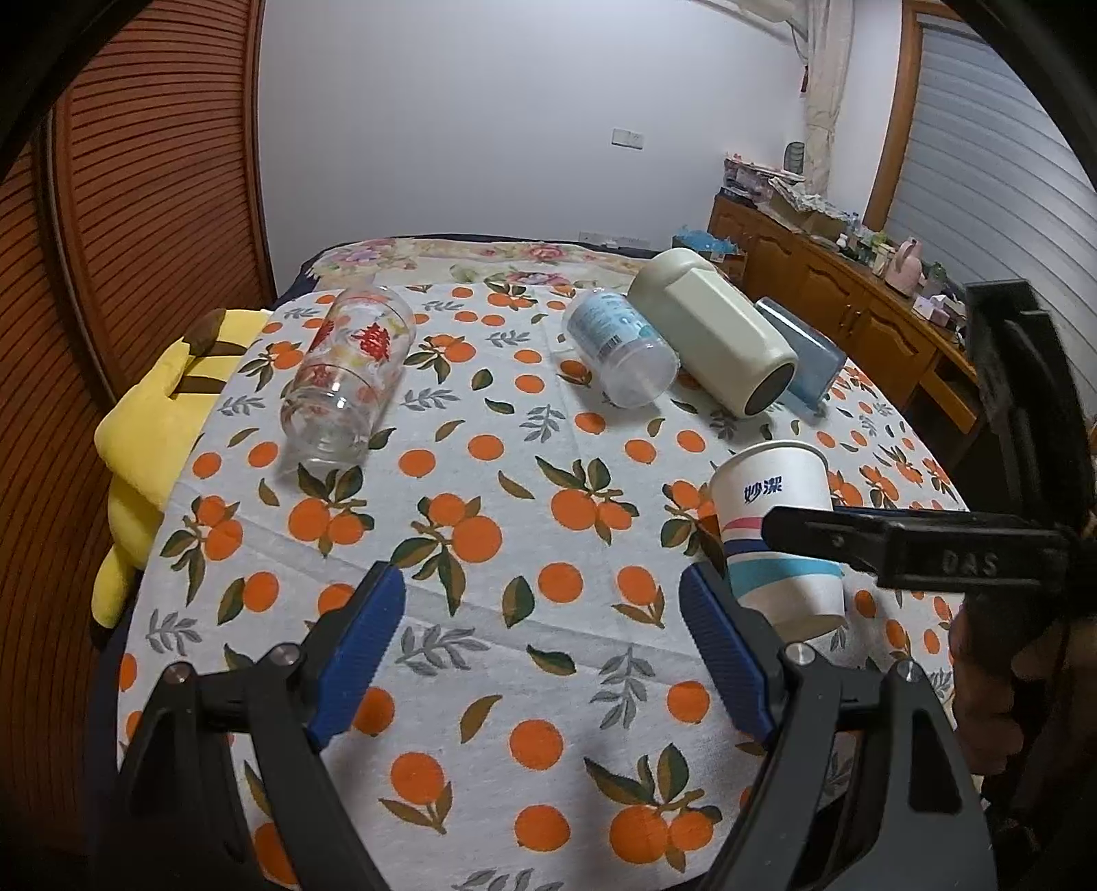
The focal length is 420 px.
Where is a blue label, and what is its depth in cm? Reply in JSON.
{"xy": [618, 343], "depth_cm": 26.0}
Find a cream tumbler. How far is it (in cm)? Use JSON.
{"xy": [714, 336], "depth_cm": 27.6}
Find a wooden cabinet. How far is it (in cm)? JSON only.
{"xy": [858, 309], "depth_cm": 120.4}
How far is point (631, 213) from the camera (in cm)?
199.0
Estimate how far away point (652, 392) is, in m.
0.285
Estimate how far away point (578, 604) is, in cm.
18.2
